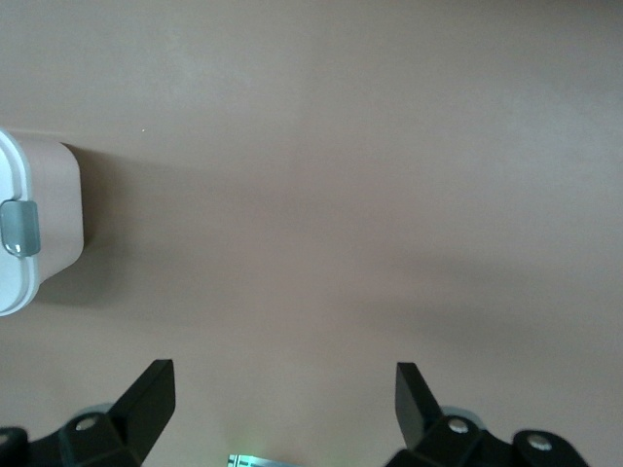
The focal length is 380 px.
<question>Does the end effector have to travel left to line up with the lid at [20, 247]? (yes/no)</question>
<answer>Yes</answer>
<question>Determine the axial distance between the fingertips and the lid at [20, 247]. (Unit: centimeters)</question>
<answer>25.4 cm</answer>
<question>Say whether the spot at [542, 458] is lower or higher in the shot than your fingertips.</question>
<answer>Lower</answer>
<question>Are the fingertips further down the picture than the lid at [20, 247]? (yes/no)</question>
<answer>Yes</answer>
